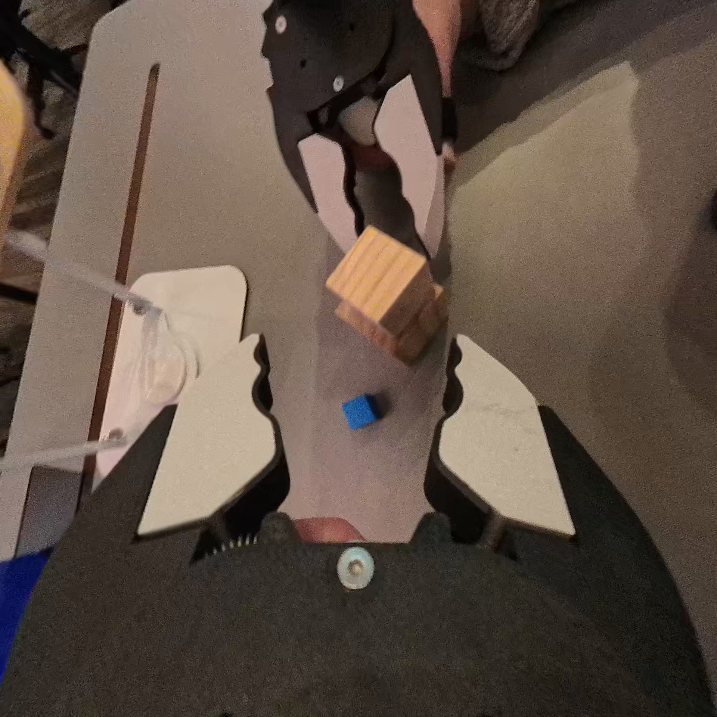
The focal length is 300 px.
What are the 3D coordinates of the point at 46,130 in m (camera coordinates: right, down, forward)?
(-2.209, -1.619, 2.132)

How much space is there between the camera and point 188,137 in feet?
1.187

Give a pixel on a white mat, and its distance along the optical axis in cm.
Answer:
(186,310), 31.2 cm

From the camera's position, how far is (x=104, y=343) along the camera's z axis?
354 millimetres

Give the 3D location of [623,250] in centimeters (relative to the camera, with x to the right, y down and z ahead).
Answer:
(17.1, -7.0, 19.4)

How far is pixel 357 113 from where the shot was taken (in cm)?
18.3

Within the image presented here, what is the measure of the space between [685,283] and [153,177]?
1.705 feet

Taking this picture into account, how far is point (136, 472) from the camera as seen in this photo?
0.068 metres

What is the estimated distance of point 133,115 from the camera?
409 millimetres

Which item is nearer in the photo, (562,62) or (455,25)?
(455,25)

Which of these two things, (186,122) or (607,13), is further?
(186,122)

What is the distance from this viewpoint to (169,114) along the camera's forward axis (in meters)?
0.381

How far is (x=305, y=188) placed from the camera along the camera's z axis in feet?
0.635

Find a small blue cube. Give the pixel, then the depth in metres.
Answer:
(362, 411), 0.214 metres

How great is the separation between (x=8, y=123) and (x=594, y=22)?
38.9 centimetres

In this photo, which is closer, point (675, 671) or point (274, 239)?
point (675, 671)

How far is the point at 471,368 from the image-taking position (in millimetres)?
102

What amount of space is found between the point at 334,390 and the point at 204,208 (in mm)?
258

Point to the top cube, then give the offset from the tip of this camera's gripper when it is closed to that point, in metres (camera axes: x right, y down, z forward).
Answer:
[378,279], offset (0.010, -0.029, 0.007)

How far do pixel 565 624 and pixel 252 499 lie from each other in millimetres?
58
